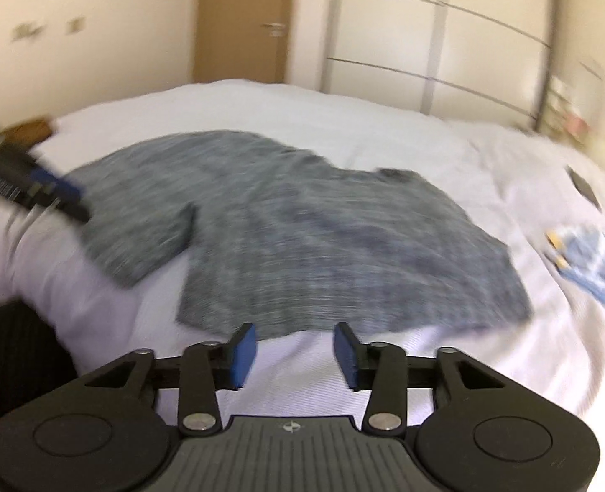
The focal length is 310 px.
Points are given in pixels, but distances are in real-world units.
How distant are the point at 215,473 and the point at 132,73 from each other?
2740 millimetres

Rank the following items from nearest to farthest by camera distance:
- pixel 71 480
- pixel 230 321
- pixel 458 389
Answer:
pixel 71 480 → pixel 458 389 → pixel 230 321

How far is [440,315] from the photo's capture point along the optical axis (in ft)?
0.680

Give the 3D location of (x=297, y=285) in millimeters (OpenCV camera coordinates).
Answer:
(-4, 28, 223)

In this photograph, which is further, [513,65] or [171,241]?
[513,65]

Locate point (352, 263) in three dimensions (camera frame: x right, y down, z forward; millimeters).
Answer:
(37, 13, 234)

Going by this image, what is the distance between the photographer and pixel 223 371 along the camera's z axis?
8.5cm

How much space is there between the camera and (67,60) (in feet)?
4.514

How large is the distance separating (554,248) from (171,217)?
1.585ft

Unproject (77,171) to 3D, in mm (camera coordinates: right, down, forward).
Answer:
(-309, -108, 347)

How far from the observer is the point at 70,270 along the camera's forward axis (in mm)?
218

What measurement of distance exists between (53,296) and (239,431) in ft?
0.869

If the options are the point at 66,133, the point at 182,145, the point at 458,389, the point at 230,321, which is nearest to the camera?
the point at 458,389

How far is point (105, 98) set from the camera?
6.022ft

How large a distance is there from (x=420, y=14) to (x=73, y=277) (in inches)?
103.60

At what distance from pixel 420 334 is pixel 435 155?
0.600 m

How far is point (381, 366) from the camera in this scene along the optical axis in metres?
0.082

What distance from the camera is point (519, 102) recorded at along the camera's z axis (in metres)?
1.841

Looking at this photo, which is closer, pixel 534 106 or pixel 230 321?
pixel 230 321

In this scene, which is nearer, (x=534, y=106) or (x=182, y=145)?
(x=182, y=145)

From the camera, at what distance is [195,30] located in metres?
2.356

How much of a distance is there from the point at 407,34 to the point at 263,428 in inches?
103.83

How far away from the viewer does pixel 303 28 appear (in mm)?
2129
